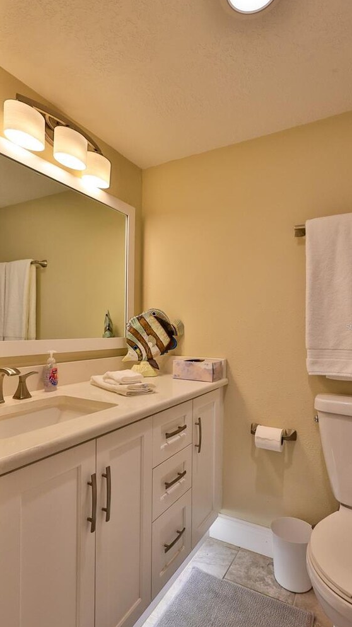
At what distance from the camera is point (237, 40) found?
119cm

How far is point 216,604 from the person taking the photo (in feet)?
4.30

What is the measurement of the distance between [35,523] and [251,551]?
1357 millimetres

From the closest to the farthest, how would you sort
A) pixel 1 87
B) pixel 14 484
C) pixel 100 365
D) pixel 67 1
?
pixel 14 484 < pixel 67 1 < pixel 1 87 < pixel 100 365

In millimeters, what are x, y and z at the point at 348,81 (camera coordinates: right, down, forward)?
(705, -945, 1364)

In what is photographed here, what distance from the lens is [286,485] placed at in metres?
1.60

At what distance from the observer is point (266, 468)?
5.44ft

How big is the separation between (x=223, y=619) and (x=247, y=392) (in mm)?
943

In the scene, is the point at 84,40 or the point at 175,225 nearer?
the point at 84,40

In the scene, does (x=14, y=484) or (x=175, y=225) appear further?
(x=175, y=225)

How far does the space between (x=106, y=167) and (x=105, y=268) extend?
0.50 m

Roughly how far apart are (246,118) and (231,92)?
0.67 ft

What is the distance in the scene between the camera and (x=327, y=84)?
1388mm

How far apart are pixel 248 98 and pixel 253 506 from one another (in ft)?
6.50

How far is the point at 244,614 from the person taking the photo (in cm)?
127

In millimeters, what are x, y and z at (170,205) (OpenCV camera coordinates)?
(-32, -651, 2013)

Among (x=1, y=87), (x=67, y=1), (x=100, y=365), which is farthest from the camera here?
(x=100, y=365)

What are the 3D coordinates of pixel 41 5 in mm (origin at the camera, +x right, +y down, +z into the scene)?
(-427, -980, 1091)

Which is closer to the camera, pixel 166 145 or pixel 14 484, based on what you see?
pixel 14 484

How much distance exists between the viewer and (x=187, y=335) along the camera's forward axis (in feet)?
6.27

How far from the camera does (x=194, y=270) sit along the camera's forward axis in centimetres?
191

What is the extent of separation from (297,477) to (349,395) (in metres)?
0.49

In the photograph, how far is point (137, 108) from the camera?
1.55 metres
